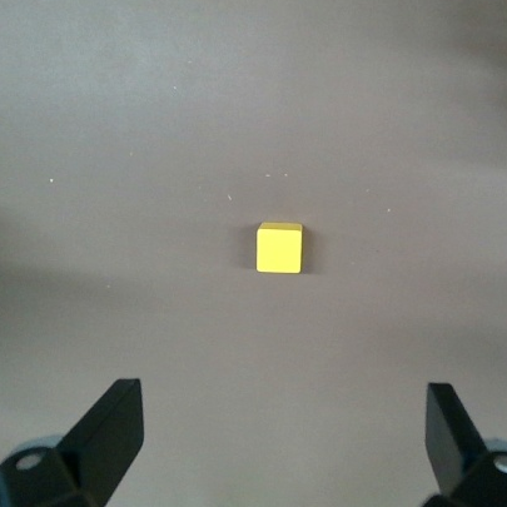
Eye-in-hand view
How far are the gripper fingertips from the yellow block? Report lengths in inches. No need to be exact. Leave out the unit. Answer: 15
